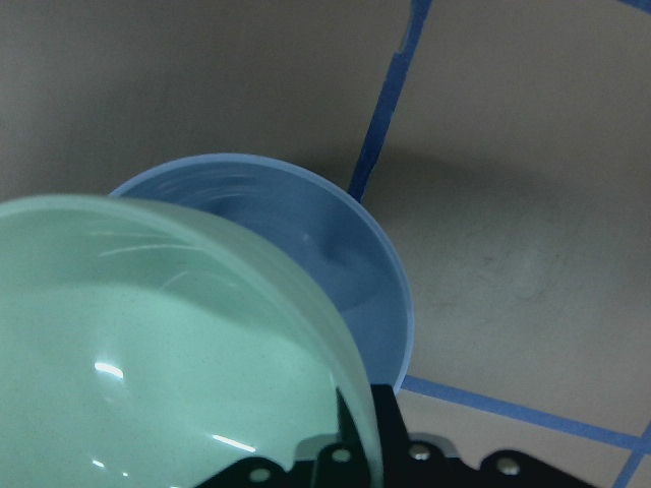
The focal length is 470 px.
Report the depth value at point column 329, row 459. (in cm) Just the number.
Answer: 11.2
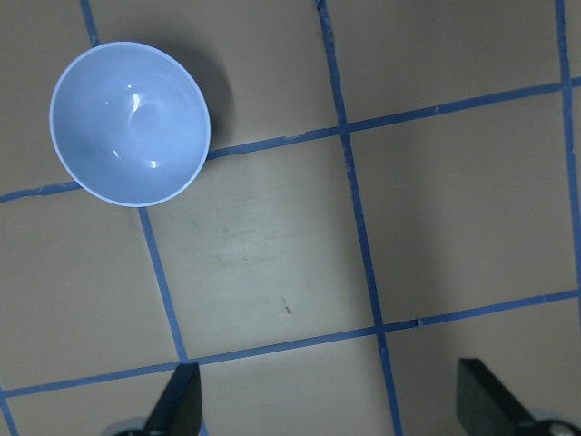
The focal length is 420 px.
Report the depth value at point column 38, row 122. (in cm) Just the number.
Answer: 45.7
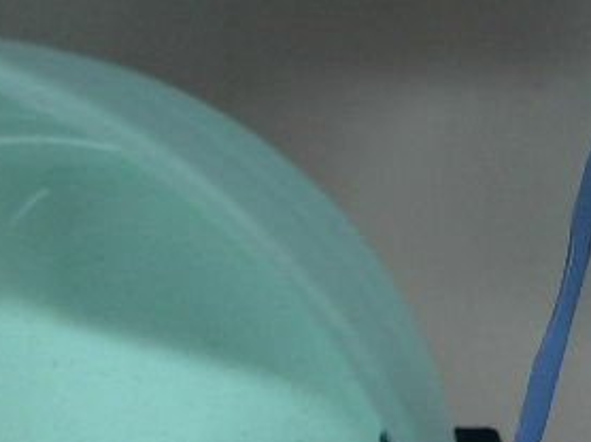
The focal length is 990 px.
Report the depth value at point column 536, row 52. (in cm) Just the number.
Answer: 31.4
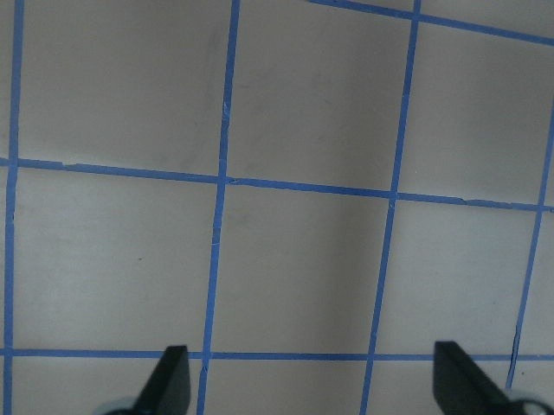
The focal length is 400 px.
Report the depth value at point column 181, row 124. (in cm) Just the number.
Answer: 49.6
